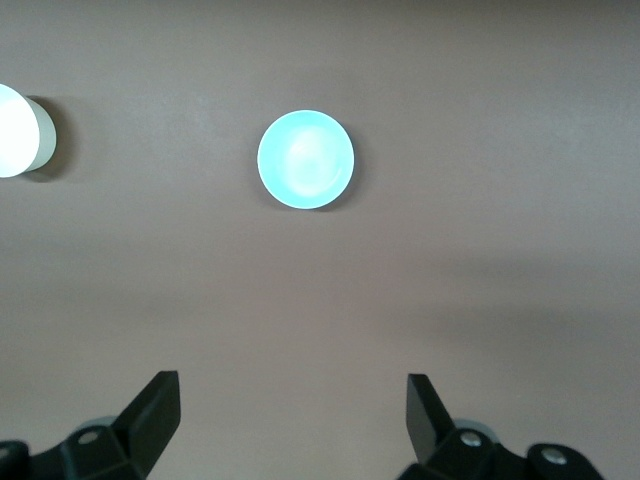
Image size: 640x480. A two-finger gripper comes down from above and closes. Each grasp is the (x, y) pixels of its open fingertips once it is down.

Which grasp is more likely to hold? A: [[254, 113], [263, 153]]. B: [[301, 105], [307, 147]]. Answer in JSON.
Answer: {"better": "B", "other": "finger_hits_object"}

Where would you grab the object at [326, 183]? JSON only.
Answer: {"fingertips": [[315, 146], [332, 112]]}

